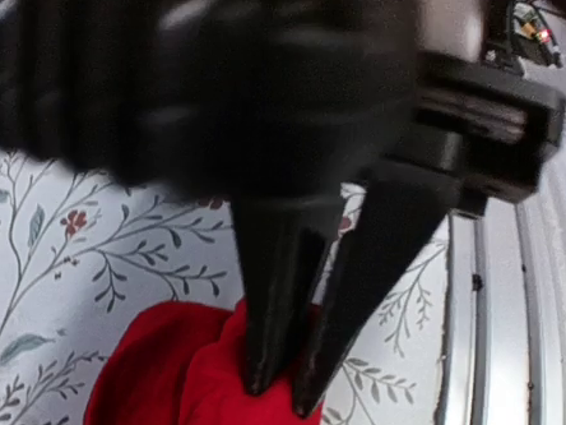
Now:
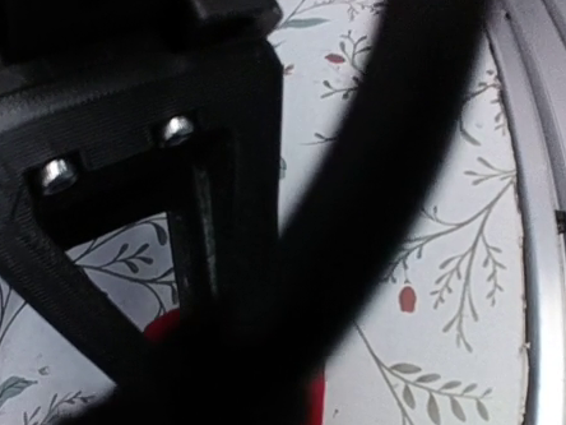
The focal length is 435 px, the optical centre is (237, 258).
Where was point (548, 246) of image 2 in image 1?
[464, 297]
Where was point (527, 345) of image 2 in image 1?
[443, 357]
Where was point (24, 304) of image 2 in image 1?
[45, 274]
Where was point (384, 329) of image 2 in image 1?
hidden
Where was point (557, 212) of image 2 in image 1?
[474, 275]
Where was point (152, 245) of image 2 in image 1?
[168, 246]
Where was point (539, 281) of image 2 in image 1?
[456, 318]
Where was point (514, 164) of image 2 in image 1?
[447, 236]
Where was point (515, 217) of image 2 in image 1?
[443, 273]
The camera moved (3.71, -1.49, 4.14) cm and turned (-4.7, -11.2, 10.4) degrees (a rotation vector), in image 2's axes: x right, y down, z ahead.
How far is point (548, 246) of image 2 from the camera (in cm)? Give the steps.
Match in image 1: (464, 297)
Lens distortion: too large to triangulate
Estimated depth ≈ 11.6 cm
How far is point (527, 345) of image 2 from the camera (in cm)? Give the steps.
Match in image 1: (443, 357)
Lens distortion: too large to triangulate
Estimated depth ≈ 10.3 cm
